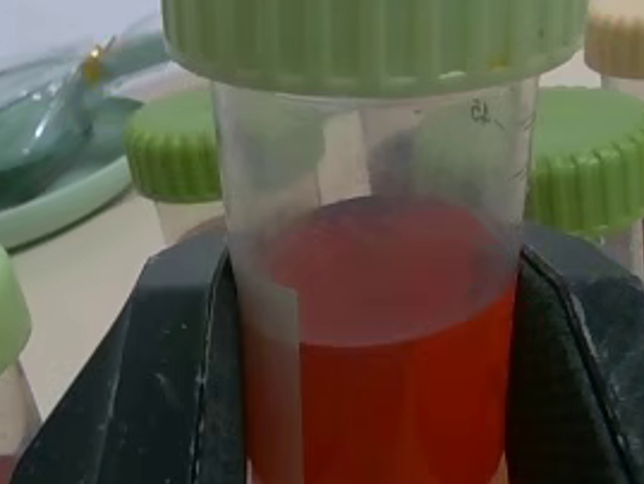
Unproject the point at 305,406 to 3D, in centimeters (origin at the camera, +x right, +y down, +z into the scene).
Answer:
(-0.2, 1.4, 8.3)

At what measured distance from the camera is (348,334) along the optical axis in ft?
0.256

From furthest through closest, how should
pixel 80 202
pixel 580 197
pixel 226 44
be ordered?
pixel 80 202 > pixel 580 197 > pixel 226 44

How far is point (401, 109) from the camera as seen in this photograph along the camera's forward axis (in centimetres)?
6.9

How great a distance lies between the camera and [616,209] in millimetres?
127

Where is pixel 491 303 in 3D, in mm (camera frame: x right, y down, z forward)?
(14, 5, 80)

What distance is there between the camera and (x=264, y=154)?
7.5 cm

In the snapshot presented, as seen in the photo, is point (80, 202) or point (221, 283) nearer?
point (221, 283)

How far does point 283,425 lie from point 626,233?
0.227 ft

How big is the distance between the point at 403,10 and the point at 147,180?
109 mm

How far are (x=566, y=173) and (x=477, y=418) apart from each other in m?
0.049

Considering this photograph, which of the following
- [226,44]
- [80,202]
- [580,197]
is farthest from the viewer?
[80,202]

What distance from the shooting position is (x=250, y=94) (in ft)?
0.235

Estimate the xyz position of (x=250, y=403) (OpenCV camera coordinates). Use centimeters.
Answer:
(-0.7, 1.5, 9.0)

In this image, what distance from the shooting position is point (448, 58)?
6.6cm

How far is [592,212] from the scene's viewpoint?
0.125m

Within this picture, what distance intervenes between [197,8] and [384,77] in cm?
1.5

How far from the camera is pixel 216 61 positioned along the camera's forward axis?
7.0 cm

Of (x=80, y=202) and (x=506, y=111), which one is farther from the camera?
(x=80, y=202)

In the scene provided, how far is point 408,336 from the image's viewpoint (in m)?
0.078

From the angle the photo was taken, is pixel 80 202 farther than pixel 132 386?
Yes
